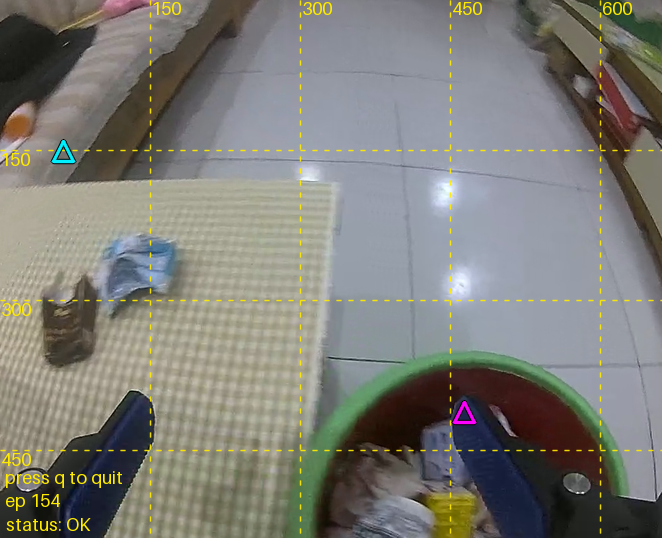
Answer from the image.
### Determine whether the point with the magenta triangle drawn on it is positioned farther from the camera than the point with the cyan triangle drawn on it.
Nope.

